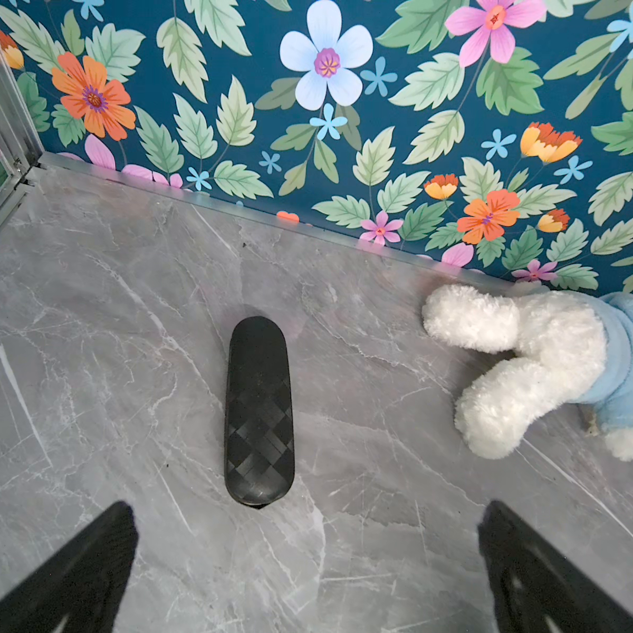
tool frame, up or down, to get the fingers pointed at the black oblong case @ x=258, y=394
down
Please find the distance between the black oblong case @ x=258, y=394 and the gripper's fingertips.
0.232 metres
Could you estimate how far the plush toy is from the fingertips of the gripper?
0.394 metres
